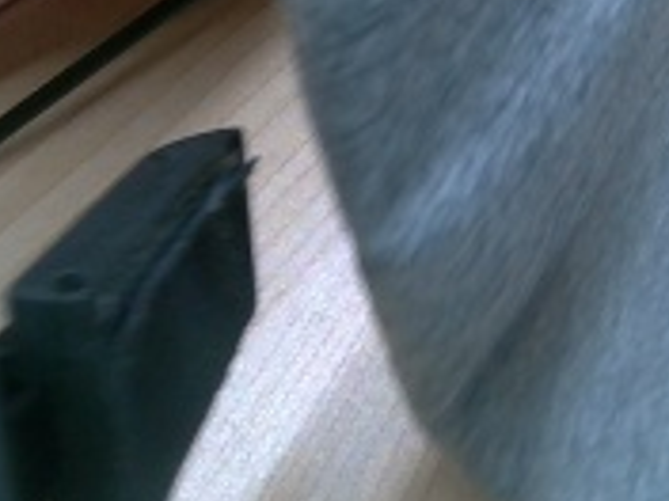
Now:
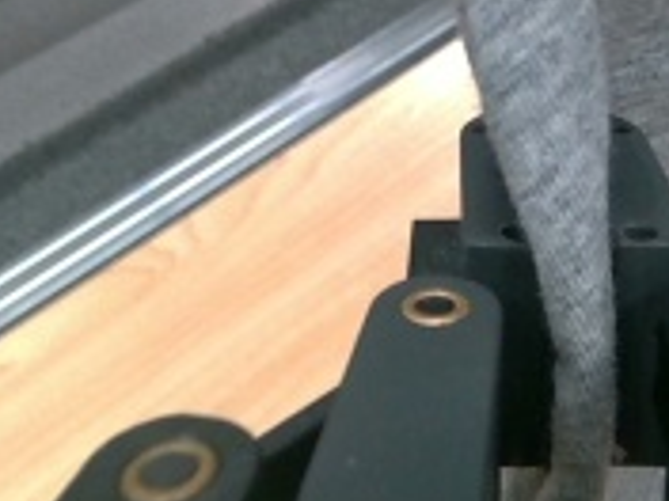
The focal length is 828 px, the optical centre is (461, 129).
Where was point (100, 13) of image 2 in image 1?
out of view
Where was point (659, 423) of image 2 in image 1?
on the gripper
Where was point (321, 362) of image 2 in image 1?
out of view
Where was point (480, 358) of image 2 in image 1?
on the gripper
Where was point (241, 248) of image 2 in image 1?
out of view
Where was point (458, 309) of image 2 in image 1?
on the gripper
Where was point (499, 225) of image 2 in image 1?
on the gripper
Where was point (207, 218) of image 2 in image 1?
out of view
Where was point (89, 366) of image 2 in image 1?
out of view
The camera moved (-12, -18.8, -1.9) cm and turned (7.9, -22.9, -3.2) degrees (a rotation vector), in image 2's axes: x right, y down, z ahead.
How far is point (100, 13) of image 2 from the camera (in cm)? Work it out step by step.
Same point in image 1: out of view, so can't triangulate
Depth ≈ 148.7 cm
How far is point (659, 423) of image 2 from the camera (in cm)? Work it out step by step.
Same point in image 1: it moves with the camera, so can't triangulate
Depth ≈ 8.1 cm
